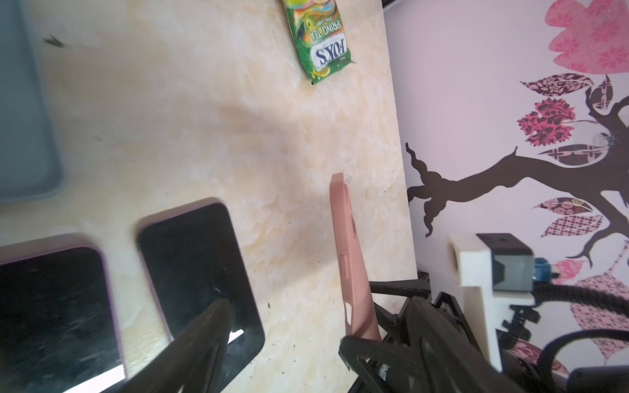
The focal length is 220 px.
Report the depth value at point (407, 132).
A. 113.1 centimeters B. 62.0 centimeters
B.

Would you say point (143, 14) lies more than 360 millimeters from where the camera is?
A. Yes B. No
B.

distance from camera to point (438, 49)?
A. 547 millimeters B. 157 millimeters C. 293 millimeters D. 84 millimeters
A.

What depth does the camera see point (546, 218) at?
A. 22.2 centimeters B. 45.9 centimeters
B.

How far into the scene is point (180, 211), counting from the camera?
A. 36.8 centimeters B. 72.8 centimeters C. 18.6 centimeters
C.

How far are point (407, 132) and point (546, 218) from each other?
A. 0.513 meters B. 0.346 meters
B.

